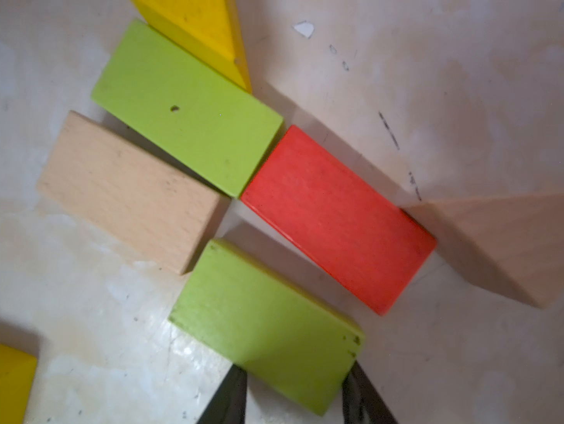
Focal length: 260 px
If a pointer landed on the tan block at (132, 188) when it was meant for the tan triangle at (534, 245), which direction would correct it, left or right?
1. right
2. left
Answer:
1
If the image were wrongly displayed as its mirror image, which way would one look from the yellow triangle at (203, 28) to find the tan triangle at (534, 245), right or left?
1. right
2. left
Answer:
2
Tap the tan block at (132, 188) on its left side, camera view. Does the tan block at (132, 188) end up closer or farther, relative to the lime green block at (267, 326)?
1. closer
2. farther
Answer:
1
